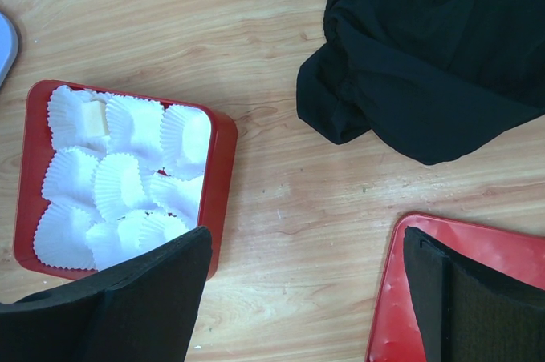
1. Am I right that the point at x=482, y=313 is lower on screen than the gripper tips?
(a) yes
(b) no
(a)
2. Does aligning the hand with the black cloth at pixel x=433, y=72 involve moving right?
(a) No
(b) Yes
(b)
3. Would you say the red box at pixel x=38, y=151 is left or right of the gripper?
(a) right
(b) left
(b)
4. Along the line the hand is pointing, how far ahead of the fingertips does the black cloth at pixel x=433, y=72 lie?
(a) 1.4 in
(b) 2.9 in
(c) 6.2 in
(c)
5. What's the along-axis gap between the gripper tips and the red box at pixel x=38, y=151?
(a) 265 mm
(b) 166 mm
(b)
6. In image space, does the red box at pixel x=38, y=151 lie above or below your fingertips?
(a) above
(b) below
(a)
